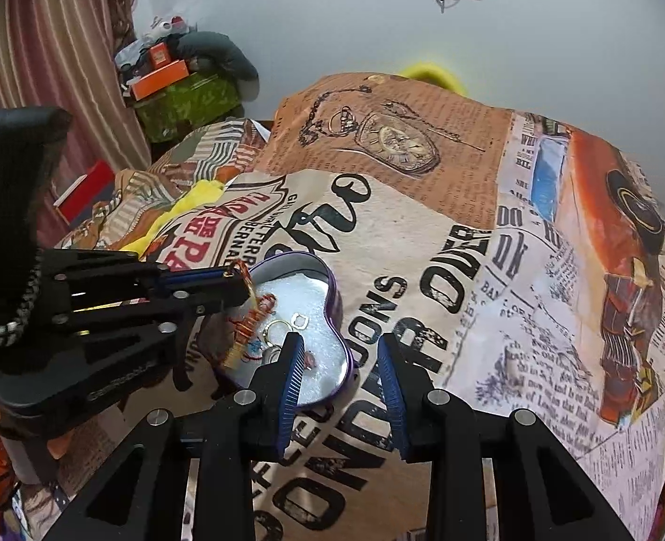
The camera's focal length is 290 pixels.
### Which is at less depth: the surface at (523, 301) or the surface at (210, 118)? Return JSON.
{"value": "surface at (523, 301)"}

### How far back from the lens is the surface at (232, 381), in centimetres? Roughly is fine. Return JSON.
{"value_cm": 17}

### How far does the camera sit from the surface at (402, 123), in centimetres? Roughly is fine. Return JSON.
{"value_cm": 42}

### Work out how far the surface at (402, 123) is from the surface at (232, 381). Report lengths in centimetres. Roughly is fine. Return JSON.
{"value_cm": 43}

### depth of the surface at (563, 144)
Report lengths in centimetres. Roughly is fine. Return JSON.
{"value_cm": 37}

